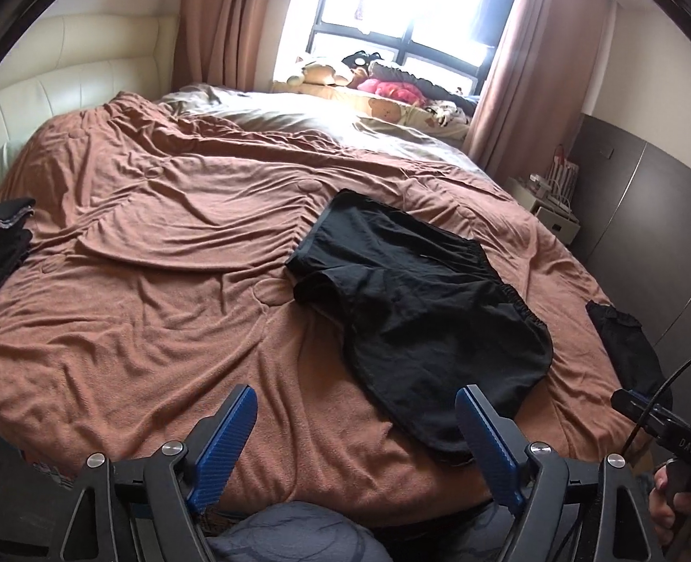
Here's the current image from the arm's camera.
[request] Of point 256,203 and point 320,162, which sits deeper in the scene?
[reply] point 320,162
[request] What's the distance to point 556,261 from the camera position in centimetres? Round it. Just the number.
[reply] 66
[request] So how far away from us is point 139,130 in this picture in centimetres? Round it. Just the number.
[reply] 64
